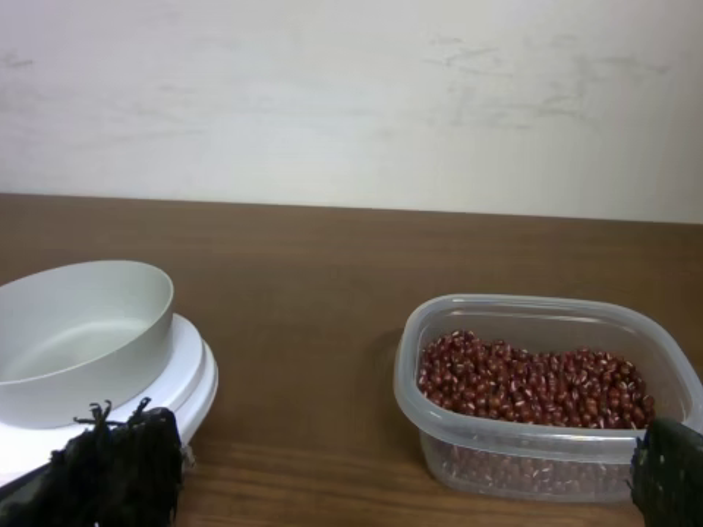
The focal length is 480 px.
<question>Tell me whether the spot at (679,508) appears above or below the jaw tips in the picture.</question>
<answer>below</answer>
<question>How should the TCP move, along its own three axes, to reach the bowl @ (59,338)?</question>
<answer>24.0 centimeters left, 10.7 centimeters down, 19.3 centimeters forward</answer>
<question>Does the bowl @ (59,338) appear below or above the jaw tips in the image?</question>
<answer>above</answer>
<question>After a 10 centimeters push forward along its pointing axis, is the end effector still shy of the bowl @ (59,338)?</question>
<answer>yes</answer>
